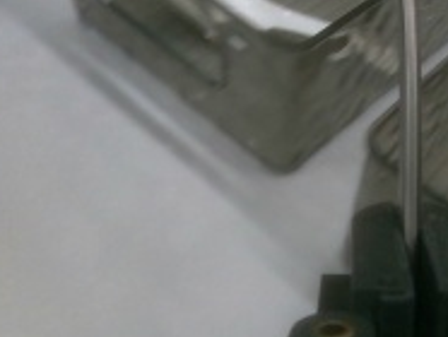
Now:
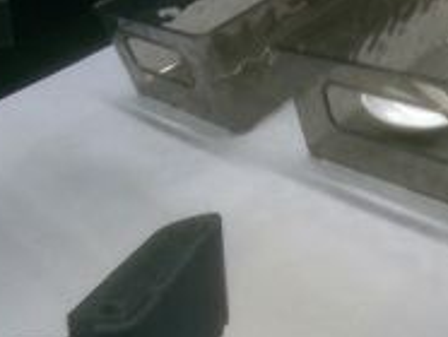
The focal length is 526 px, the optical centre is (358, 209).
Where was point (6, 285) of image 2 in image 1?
out of view
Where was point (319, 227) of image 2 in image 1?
[59, 118]
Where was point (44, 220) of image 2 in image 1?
out of view
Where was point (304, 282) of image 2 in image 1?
[18, 187]
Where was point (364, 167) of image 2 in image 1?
[136, 55]
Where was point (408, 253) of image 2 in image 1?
[153, 177]
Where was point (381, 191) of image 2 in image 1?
[150, 90]
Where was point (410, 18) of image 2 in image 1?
out of view
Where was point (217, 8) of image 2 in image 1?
out of view
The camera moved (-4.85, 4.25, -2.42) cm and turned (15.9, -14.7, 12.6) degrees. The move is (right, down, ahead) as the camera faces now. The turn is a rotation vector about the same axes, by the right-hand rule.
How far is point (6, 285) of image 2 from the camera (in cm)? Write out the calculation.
Same point in image 1: out of view, so can't triangulate
Depth ≈ 29.6 cm
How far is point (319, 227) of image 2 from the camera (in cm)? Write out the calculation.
Same point in image 1: (59, 118)
Lens distortion: small
Corrected for the turn = (59, 118) rotated by (-15.9, 14.7, -12.6) degrees = (221, 314)
Shift in x = 221 − 319 = -98 px
Pixels from centre = 221 − 358 = -137 px
Depth = (focal length × move right − pixels from centre × move ahead) ÷ shift = (526 × (-4.85) − (-137) × (-2.42)) ÷ (-98) = (-2551.1 − 331.54) ÷ (-98) = -2882.64 ÷ (-98) = 29.4 cm
